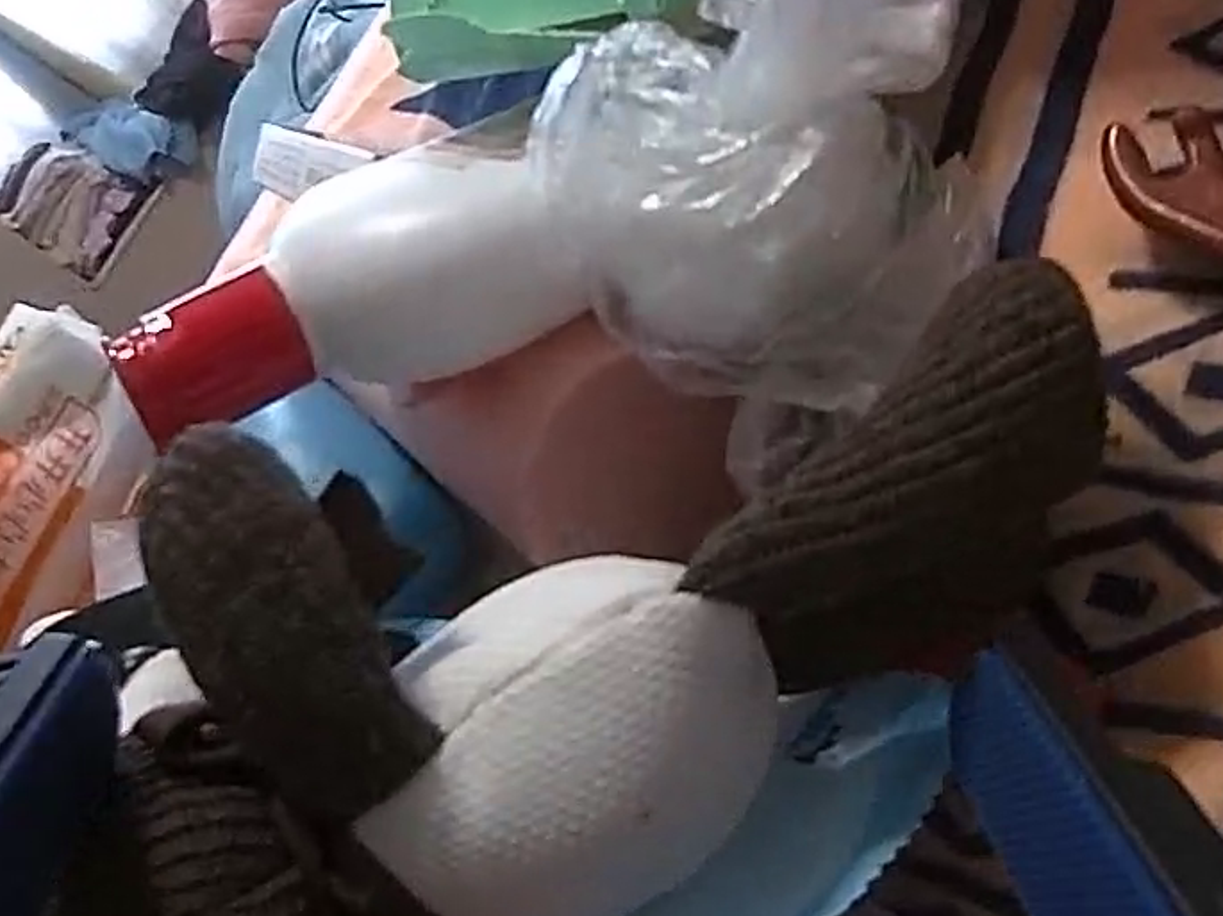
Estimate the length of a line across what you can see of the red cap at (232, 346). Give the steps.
Real size ≈ 3.0 cm
Edge pixels: (129, 398), (293, 316)
Size in the image = √((293 - 129)² + (398 - 316)²) = 183 px
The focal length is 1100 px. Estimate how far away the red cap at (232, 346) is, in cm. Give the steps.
Depth = focal length · real size / size in the image = 1100 · 3.0 / 183 = 18.0 cm
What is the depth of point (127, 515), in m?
0.323
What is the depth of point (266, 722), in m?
0.091
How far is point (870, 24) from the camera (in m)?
0.121
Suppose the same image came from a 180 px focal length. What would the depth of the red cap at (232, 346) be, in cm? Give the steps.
Depth = focal length · real size / size in the image = 180 · 3.0 / 183 = 3.0 cm
